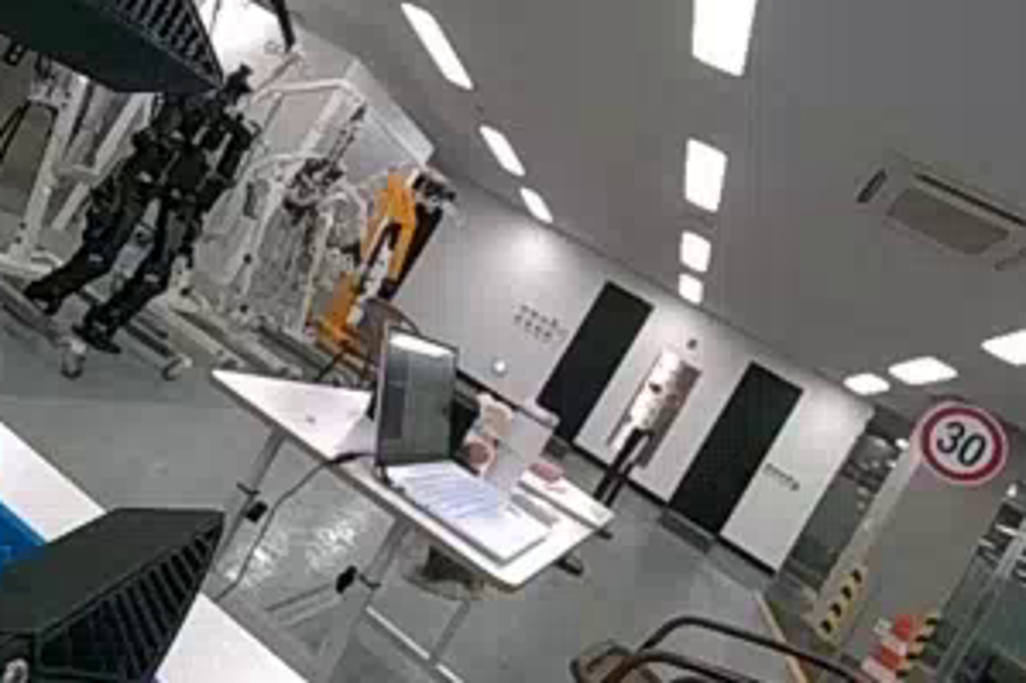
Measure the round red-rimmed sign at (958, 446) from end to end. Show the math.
Real size ≈ 48.3 cm
Opposite edges: (921, 446), (1007, 446)
Size in pixels = 1007 - 921 = 86 px
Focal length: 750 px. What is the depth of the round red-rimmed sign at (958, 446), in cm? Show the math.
Distance = focal length * real size / size in pixels = 750 * 48.3 / 86 = 421.2 cm
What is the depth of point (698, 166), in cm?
514.3
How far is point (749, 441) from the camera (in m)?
8.172
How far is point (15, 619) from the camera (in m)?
0.116
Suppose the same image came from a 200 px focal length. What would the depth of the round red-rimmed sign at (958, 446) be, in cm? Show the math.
Distance = focal length * real size / size in pixels = 200 * 48.3 / 86 = 112.3 cm
